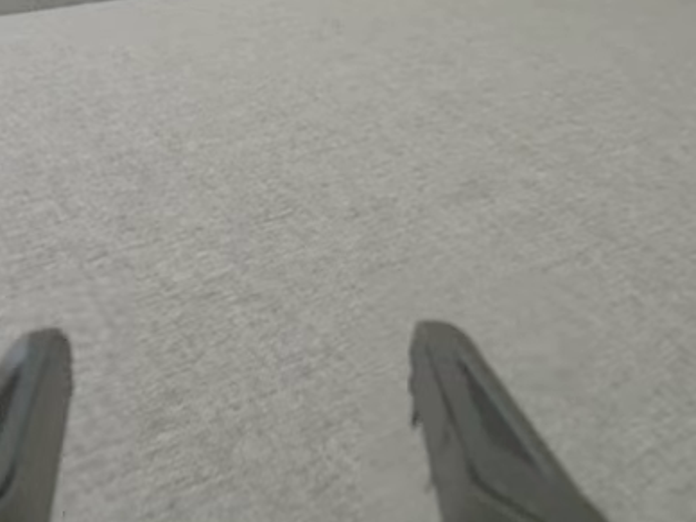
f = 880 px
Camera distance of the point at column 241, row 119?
About 25.1 centimetres
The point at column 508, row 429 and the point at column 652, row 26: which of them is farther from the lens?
The point at column 652, row 26
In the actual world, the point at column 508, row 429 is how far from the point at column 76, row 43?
About 24.6 centimetres
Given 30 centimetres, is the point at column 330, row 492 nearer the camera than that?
Yes
